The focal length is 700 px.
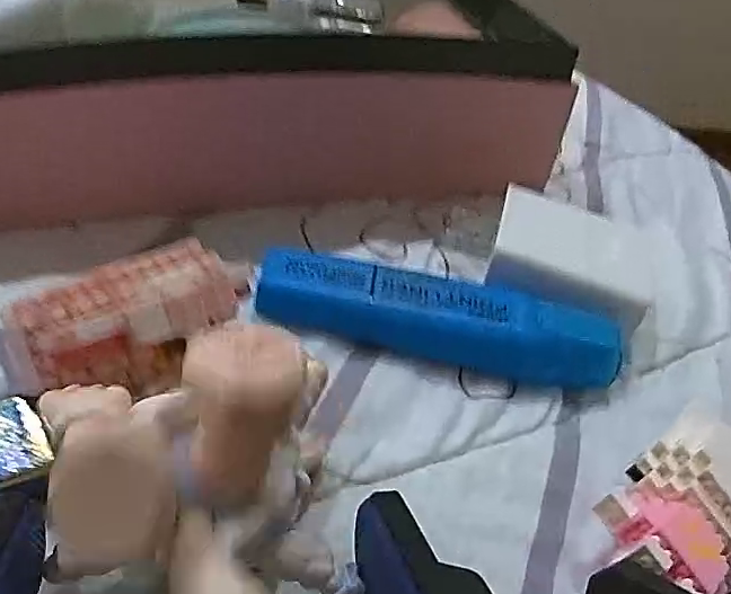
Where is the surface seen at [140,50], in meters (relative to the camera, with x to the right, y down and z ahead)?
(-0.057, -0.066, 0.169)

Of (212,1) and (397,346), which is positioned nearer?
(397,346)

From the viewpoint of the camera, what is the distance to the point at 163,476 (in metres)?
0.10

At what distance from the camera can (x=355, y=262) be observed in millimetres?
188

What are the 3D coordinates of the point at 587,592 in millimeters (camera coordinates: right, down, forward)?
(48, 58, 127)

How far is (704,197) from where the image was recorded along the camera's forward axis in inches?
11.12

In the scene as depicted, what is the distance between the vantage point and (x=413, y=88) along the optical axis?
0.682 ft

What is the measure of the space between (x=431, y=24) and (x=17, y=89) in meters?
0.16

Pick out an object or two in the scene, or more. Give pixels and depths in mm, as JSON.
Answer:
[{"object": "white charger block", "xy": [572, 249], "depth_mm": 197}, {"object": "orange brick block", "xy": [121, 306], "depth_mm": 122}, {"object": "small doll", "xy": [200, 477], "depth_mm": 104}, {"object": "blue highlighter", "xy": [437, 317], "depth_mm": 176}]

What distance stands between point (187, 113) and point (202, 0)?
0.20 metres

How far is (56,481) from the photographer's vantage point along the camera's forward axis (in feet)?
0.32

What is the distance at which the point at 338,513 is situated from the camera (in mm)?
142

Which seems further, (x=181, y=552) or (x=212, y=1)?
(x=212, y=1)

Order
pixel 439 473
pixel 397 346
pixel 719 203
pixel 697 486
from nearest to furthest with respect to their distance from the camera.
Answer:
pixel 697 486 → pixel 439 473 → pixel 397 346 → pixel 719 203

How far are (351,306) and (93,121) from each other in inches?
3.41

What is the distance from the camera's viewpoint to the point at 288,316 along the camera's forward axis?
17.9 centimetres

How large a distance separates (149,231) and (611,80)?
6.287 feet

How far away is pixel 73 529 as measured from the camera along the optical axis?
0.319 feet
